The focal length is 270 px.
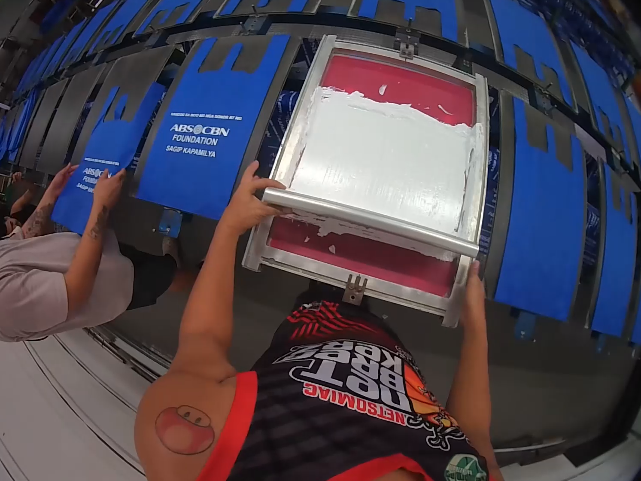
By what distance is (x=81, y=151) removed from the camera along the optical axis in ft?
2.313

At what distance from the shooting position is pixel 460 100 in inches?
22.22

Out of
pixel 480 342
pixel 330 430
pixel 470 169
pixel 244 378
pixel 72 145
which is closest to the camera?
pixel 330 430

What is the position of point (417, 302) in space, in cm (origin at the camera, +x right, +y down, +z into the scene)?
(20.0, 12.5, 50.7)

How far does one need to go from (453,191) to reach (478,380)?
40.1 centimetres

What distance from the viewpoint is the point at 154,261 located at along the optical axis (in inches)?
42.54

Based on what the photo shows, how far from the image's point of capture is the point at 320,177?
57.9 centimetres

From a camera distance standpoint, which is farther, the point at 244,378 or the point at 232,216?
the point at 232,216

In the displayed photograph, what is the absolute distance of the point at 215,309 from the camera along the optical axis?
0.369 metres

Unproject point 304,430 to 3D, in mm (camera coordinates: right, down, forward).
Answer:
(-9, 142, 160)

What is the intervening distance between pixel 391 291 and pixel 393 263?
0.199 ft

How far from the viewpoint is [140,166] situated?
25.67 inches

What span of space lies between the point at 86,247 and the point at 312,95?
688mm

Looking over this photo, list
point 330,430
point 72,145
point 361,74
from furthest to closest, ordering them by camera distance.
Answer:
point 72,145 > point 361,74 > point 330,430

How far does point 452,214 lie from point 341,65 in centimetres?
47.7

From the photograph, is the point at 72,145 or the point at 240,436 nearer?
the point at 240,436

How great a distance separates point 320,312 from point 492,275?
42.9 cm

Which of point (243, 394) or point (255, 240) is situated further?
point (255, 240)

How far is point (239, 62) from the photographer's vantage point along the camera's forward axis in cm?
63.7

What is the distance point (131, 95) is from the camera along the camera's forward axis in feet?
2.216

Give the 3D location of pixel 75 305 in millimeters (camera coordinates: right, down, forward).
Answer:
(-596, 158, 423)

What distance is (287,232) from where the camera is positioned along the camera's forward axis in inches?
22.36

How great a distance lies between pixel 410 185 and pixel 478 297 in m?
0.281
